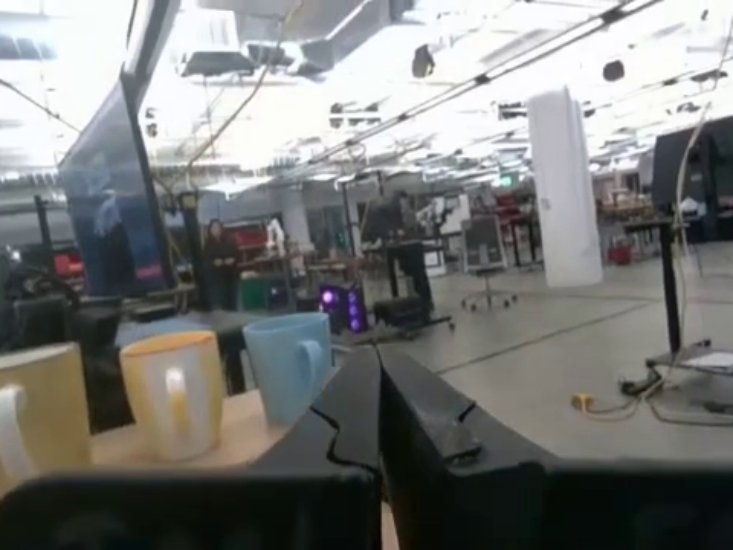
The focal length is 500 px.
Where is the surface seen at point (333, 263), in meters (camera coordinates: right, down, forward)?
(-0.376, -0.124, 5.490)

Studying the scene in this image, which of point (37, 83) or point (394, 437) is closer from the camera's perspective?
point (394, 437)

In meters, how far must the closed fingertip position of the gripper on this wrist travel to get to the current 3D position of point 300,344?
0.359

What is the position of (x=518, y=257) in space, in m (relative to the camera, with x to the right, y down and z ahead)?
(1.836, -0.212, 6.237)

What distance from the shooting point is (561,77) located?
5772 mm

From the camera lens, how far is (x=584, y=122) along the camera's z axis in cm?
557.6

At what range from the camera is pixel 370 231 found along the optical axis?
211.33 inches

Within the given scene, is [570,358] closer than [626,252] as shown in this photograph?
Yes

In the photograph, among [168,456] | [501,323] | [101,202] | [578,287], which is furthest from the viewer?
[578,287]

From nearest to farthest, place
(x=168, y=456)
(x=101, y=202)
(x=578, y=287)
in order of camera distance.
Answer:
(x=168, y=456)
(x=101, y=202)
(x=578, y=287)

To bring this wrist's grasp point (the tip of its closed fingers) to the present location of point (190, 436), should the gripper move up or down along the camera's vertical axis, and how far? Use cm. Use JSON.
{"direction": "down", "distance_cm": 12.2}

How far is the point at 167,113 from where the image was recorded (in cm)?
484.3

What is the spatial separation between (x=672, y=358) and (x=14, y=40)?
5.002 metres

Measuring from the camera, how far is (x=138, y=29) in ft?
8.802

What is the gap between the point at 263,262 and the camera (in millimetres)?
5366

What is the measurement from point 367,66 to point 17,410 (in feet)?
17.999

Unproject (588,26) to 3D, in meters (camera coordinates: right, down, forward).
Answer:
(2.353, -2.646, 5.487)

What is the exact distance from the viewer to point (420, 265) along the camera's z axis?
17.682 feet

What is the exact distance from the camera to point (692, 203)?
286.0 centimetres

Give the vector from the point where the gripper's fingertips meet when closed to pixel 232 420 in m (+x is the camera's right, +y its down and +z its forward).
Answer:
(-0.142, 0.135, 0.401)

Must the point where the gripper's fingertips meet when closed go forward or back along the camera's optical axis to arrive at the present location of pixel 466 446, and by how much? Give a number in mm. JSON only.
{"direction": "back", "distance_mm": 46}

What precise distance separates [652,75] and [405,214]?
3.097 m

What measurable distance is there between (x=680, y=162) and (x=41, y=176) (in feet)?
16.247

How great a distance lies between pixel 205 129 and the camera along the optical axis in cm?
503.5

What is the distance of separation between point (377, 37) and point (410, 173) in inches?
59.62

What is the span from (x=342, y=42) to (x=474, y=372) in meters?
3.254

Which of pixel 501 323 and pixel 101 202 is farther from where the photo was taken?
pixel 501 323
